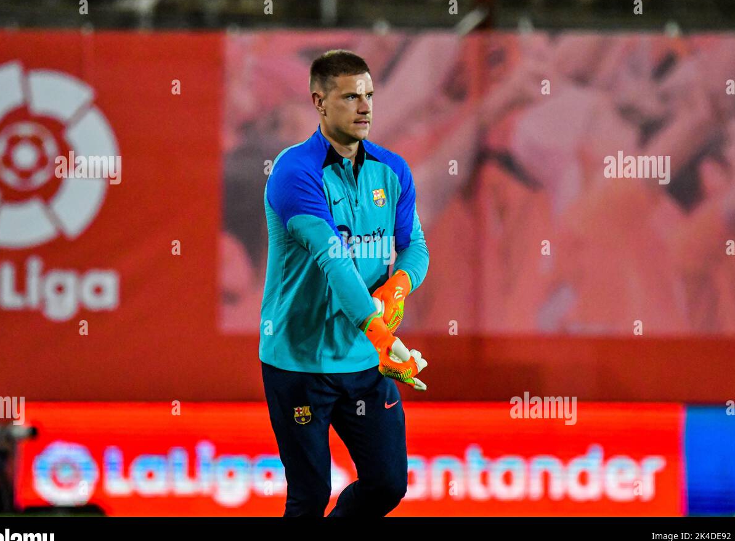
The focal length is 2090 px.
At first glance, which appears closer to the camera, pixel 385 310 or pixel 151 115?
pixel 385 310

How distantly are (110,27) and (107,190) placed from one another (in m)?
0.98

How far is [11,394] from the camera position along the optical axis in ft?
38.4

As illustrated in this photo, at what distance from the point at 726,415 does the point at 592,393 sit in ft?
2.56

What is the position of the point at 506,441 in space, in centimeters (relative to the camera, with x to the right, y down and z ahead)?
(76, 94, 1148)

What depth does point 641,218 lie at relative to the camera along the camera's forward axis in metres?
11.9

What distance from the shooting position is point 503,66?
11.9 metres

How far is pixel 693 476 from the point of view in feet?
37.5

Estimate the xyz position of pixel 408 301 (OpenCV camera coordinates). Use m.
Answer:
(0.23, 0.18, 11.93)

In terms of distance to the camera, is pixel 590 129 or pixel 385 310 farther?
pixel 590 129

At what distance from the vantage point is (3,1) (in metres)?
12.5

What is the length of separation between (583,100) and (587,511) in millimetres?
2385

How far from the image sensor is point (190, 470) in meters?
11.3

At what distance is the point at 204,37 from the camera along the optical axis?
11986mm

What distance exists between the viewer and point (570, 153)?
1194 cm

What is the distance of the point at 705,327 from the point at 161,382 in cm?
312

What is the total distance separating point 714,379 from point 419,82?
94.5 inches

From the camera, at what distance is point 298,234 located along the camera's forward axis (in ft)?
24.3

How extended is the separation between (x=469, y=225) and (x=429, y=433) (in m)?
1.29

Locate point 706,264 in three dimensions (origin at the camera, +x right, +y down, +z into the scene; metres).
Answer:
(1.93, -0.03, 11.93)

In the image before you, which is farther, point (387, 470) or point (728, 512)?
point (728, 512)
